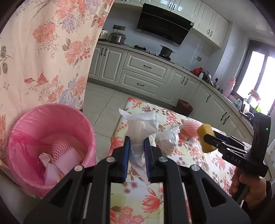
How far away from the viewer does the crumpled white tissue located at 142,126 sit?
4.6 in.
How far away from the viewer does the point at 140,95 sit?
73.5 in.
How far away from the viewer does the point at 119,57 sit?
59.6 in.
